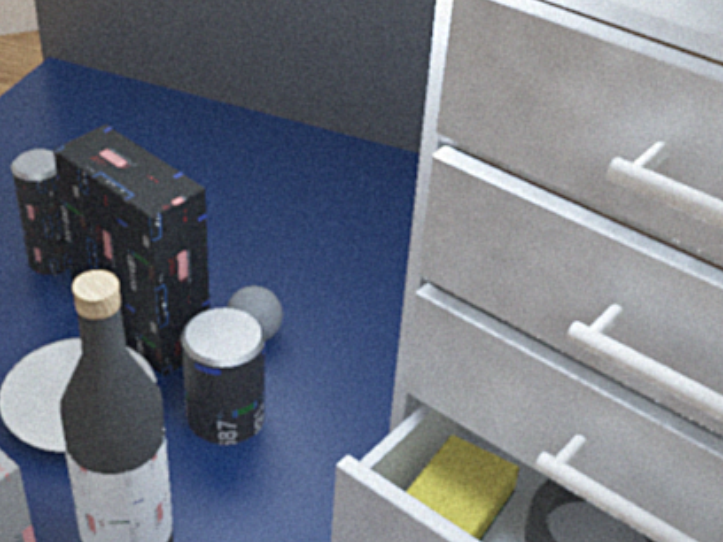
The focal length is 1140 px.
Estimate the camera's range to the can at <41, 211>. Its depth is about 1.151 m.
Distance of the spot at <174, 255> from the lens? 1.027 m, roughly.
What distance separates the spot at <408, 75> from the camera? About 1.366 m from the camera.
Depth of the spot at <32, 179> from the viewer? Somewhere near 1.125 m.
how far between the spot at <32, 179> and the can at <41, 211> approx 0.040 m
camera-to-spot at <78, 22> minus camera-to-spot at <546, 38>? By about 0.923 m.
please estimate depth for the spot at <435, 461> About 0.852 m from the camera.
